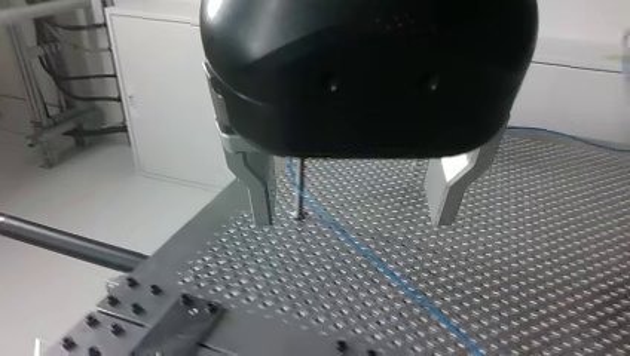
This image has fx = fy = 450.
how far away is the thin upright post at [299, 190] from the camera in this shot 599 mm
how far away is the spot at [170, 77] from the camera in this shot 1725 mm
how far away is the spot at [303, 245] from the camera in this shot 569 mm
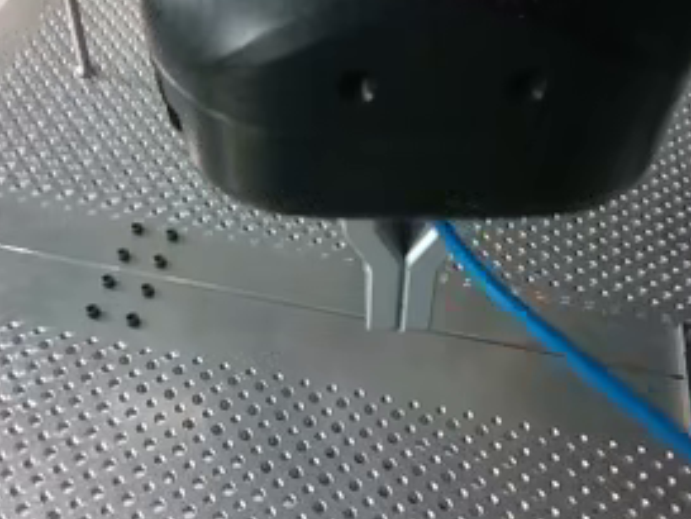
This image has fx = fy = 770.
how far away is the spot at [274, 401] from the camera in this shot 541 mm
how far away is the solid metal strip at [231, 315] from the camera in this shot 587 mm
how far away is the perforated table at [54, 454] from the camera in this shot 505 mm
